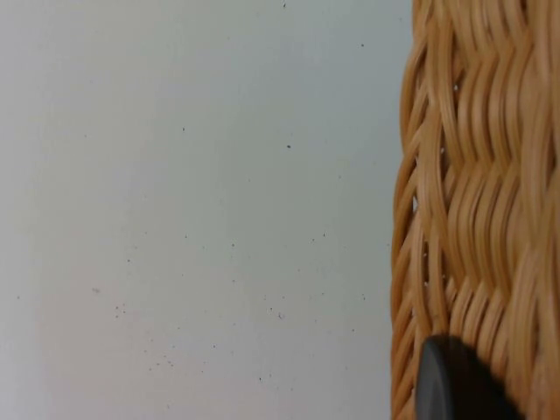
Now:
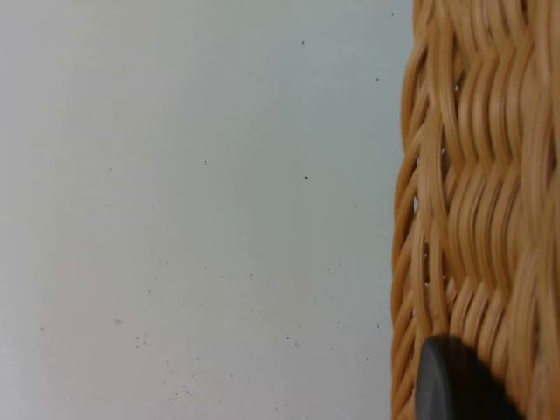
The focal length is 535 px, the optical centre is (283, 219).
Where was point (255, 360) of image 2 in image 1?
[237, 331]
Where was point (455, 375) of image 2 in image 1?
on the gripper
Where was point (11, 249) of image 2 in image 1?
out of view
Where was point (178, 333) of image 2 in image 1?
[159, 304]
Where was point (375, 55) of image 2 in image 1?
[361, 22]
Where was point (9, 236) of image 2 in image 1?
out of view
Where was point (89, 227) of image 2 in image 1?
[66, 196]
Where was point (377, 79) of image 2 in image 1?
[363, 46]
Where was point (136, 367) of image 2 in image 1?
[115, 337]
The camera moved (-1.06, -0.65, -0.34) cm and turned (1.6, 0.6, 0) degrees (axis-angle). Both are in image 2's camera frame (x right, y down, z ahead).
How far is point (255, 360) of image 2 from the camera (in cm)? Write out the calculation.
Same point in image 1: (237, 331)
Lens distortion: small
With the camera's turn undone = (237, 331) rotated by (-1.6, -0.6, 0) degrees = (231, 347)
Parallax in x = 231 - 255 = -24 px
Pixels from centre = 231 - 283 = -52 px
Depth = (focal length * move right - pixels from centre * move ahead) / parallax = (535 * (-1.06) - (-52) * (-0.34)) / (-24) = (-567.1 - 17.68) / (-24) = -584.78 / (-24) = 24.4 cm
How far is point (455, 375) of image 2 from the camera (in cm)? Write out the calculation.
Same point in image 1: it moves with the camera, so can't triangulate
Depth by eye ≈ 9.5 cm
